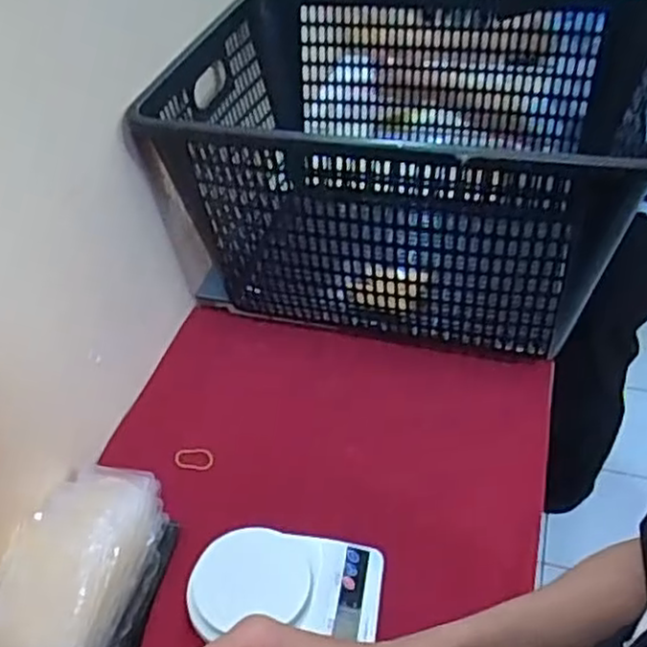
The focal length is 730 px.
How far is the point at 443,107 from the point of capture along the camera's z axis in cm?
109.8

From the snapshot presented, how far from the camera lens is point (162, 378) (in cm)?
93.3

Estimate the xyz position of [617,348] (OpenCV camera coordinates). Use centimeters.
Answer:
(55.6, 4.8, 141.2)

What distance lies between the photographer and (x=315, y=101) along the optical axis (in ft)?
3.68

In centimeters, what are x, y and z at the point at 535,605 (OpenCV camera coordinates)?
(13.2, 17.6, 45.3)

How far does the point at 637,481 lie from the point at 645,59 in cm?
117.5

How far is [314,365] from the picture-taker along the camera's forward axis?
36.16 inches

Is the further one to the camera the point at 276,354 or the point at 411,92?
the point at 411,92

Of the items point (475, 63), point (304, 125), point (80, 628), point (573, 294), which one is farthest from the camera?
point (304, 125)

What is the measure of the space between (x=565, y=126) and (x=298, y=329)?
0.47 metres

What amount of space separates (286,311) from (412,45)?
1.376 ft

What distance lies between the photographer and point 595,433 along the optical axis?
153.1 cm

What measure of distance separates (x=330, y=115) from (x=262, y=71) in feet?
0.44

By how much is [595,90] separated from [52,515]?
87.2 cm

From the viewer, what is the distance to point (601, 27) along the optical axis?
97.1cm

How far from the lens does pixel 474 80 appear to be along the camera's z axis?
1054mm

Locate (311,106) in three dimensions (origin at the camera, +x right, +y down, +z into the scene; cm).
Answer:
(-1.8, -32.9, 112.8)

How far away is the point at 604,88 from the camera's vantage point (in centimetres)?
102.0

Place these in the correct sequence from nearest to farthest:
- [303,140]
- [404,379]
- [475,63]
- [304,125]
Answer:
1. [303,140]
2. [404,379]
3. [475,63]
4. [304,125]

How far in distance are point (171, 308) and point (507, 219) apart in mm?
470

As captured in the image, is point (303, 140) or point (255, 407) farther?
point (255, 407)

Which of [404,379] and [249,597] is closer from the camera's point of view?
[249,597]

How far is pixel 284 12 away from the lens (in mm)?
1011
